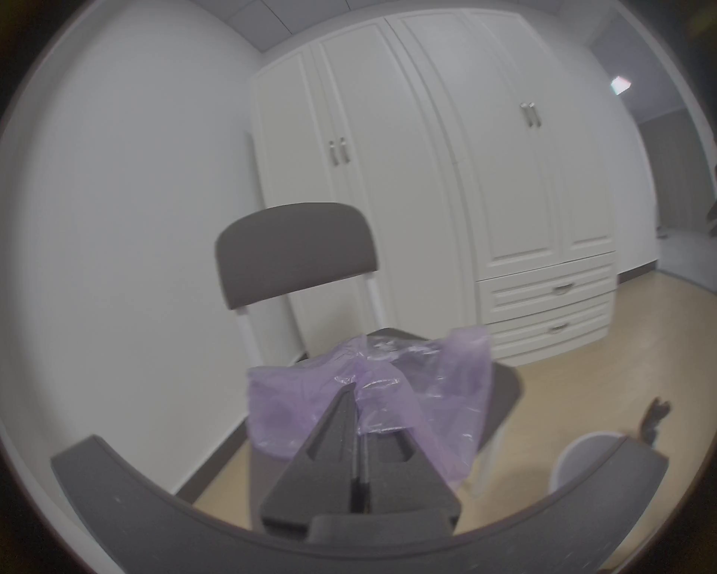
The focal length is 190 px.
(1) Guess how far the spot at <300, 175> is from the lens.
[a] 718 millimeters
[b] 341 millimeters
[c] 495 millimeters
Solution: [a] 718 millimeters
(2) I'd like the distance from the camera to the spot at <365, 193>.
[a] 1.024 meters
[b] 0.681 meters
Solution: [b] 0.681 meters
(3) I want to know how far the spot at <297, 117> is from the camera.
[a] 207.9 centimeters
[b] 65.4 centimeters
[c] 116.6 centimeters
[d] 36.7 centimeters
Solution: [b] 65.4 centimeters
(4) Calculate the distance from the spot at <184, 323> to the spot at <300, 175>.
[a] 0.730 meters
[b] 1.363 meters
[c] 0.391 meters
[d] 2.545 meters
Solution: [a] 0.730 meters
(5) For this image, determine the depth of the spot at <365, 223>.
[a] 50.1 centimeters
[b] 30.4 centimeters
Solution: [a] 50.1 centimeters
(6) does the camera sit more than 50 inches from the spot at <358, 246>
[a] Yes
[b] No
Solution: [b] No
